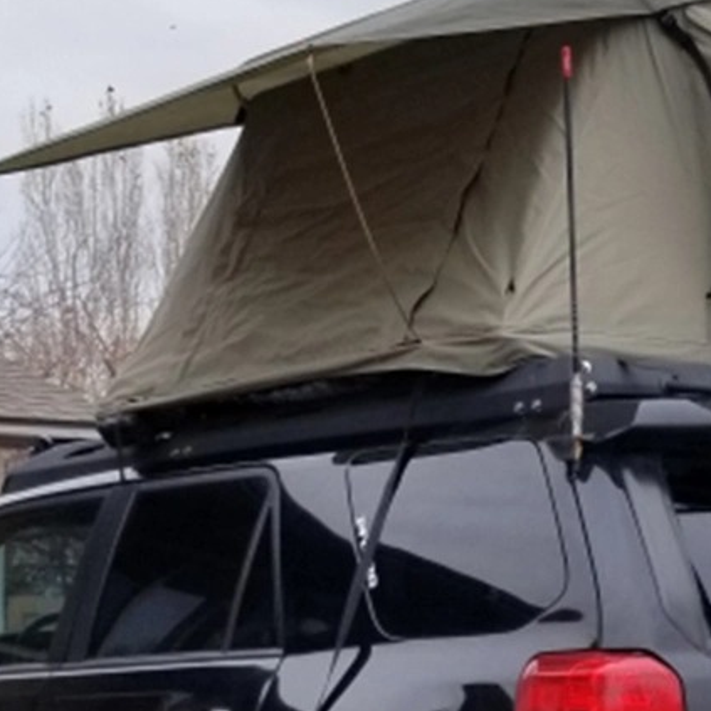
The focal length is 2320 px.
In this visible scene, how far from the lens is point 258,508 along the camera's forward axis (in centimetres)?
574

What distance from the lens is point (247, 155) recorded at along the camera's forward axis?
6440 mm

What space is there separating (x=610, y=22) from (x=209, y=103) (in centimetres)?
127

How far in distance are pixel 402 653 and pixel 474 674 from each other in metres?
0.28

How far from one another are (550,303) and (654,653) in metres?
0.99

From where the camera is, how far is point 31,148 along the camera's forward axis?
685 cm

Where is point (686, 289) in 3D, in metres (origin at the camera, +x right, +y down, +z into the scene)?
(0.78, -0.16, 5.46)

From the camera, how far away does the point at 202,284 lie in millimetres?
6492

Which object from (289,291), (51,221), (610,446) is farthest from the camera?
(51,221)

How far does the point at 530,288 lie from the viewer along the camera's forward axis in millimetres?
5302

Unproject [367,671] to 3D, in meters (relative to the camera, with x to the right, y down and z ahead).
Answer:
(0.02, 0.70, 5.08)

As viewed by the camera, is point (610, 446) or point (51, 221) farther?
point (51, 221)

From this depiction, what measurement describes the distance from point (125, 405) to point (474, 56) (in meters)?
1.45

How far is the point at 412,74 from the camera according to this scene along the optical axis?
584 centimetres

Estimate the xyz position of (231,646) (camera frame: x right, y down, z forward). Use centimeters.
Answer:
(-30, 70, 560)

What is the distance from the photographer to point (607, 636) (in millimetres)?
4632

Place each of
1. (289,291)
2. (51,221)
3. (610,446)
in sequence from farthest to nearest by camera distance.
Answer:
(51,221), (289,291), (610,446)

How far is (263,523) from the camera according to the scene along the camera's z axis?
569 centimetres

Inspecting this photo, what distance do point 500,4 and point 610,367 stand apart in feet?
2.98

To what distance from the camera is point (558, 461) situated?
496cm

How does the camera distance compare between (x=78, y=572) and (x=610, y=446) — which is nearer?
(x=610, y=446)

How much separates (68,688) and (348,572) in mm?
1046

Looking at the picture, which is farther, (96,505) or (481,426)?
(96,505)
